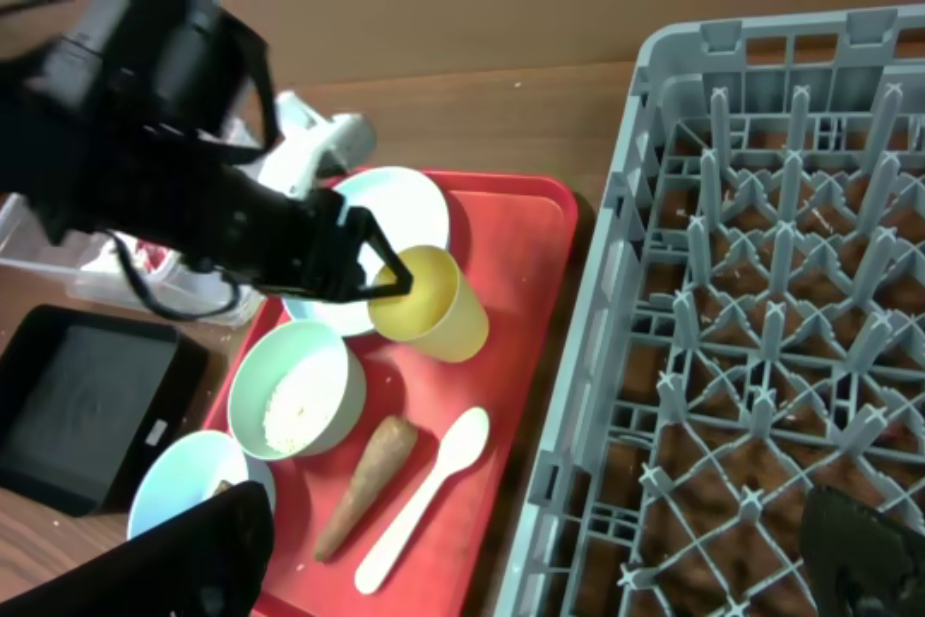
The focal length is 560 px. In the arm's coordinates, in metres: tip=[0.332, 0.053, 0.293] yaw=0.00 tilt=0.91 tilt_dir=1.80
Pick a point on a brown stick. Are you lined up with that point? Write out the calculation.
Brown stick: at (391, 444)
Where the gripper would land if lowered straight down: (668, 558)
Error right in the image ≈ -0.197 m
Error up in the image ≈ 0.079 m
Image right, in the arm's axes = (cos(yaw), sin(yaw)) = (cos(0.00), sin(0.00)) = (1.000, 0.000)
Image up, in the arm's axes = (-sin(yaw), cos(yaw)) = (0.000, 1.000)
Move = error right × image right + error up × image up = -0.197 × (1.000, 0.000) + 0.079 × (0.000, 1.000) = (-0.197, 0.079) m
Target = tip + move = (0.332, 0.053) + (-0.197, 0.079) = (0.135, 0.132) m
Distance to move = √((-0.197)² + 0.079²) = 0.212 m
Lined up (within 0.02 m)? 0.212 ≥ 0.02, so no
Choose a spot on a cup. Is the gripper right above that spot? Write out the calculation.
Cup: at (432, 319)
Where the gripper would land if lowered straight down: (668, 558)
Error right in the image ≈ -0.153 m
Error up in the image ≈ 0.162 m
Image right, in the arm's axes = (cos(yaw), sin(yaw)) = (cos(0.00), sin(0.00)) = (1.000, 0.000)
Image up, in the arm's axes = (-sin(yaw), cos(yaw)) = (0.000, 1.000)
Move = error right × image right + error up × image up = -0.153 × (1.000, 0.000) + 0.162 × (0.000, 1.000) = (-0.153, 0.162) m
Target = tip + move = (0.332, 0.053) + (-0.153, 0.162) = (0.179, 0.215) m
Distance to move = √((-0.153)² + 0.162²) = 0.223 m
Lined up (within 0.02 m)? 0.223 ≥ 0.02, so no
